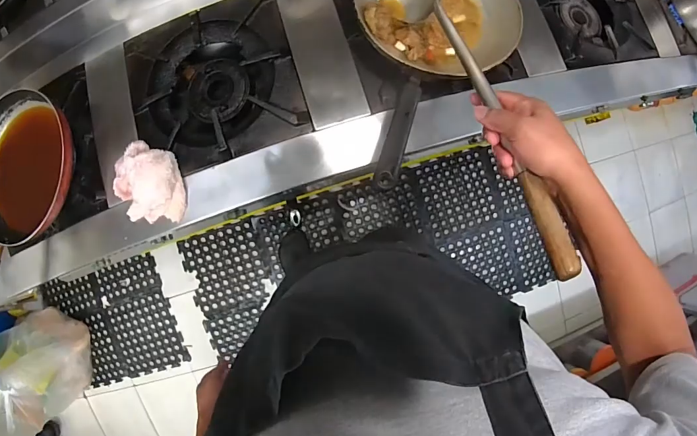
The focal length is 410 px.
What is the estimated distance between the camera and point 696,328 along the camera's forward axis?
95.0 centimetres

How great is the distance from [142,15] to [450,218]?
117.1cm

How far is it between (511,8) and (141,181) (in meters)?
0.67

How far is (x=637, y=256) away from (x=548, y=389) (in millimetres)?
223

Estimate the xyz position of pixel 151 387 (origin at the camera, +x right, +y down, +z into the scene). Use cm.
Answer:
(-79.1, 65.6, 136.2)

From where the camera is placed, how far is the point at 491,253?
4.708ft

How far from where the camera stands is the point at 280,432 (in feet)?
0.72

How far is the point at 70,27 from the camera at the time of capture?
627mm

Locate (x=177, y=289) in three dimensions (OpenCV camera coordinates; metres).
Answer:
(-0.630, 0.254, 1.381)

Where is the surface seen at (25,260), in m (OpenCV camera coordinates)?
(-0.676, 0.078, 0.641)

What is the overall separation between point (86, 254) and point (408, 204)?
104.2 cm

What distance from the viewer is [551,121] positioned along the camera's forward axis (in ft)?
1.21

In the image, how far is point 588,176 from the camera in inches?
13.78

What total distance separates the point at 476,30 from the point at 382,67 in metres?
0.19

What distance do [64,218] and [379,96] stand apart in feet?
2.02

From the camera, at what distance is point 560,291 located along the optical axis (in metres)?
1.47

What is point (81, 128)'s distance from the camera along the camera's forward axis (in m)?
0.62

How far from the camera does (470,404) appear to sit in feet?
0.66
